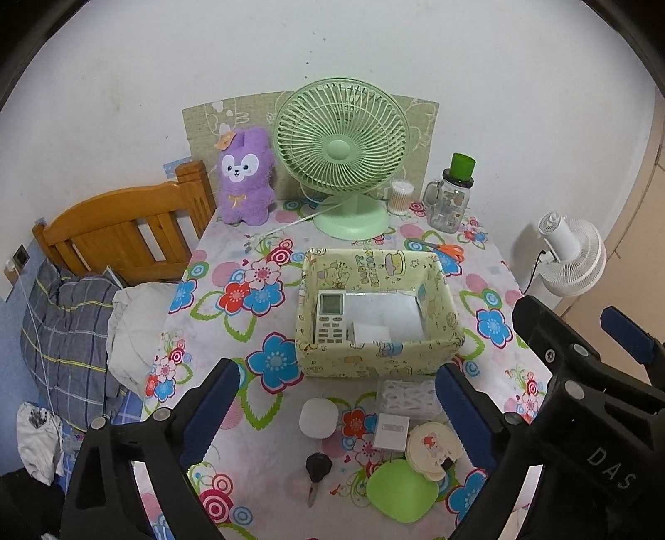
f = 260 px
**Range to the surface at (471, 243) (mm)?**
536 millimeters

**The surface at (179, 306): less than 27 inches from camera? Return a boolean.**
true

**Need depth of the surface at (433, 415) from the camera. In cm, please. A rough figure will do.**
29 centimeters

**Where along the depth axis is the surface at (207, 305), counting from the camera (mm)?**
408 millimeters

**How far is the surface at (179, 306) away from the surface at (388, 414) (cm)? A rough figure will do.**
39 centimeters

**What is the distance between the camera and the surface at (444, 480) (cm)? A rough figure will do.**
24 centimeters

